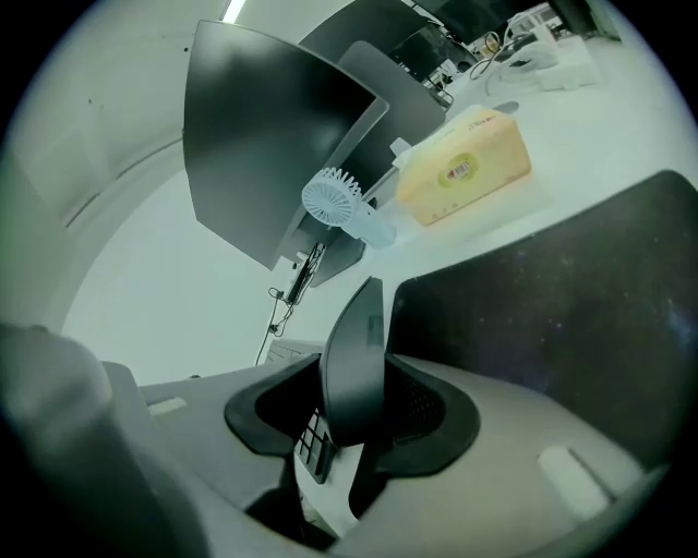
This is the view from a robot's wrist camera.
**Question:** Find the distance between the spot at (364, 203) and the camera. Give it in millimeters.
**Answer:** Approx. 195 millimeters

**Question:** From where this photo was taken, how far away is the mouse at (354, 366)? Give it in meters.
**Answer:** Approx. 0.086 meters

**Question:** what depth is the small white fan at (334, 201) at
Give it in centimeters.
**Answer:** Approx. 18.3 centimeters

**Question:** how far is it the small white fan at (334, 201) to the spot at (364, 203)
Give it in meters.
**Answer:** Approx. 0.039 meters

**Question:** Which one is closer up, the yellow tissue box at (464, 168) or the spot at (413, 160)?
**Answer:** The yellow tissue box at (464, 168)

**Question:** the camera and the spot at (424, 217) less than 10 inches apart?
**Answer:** Yes

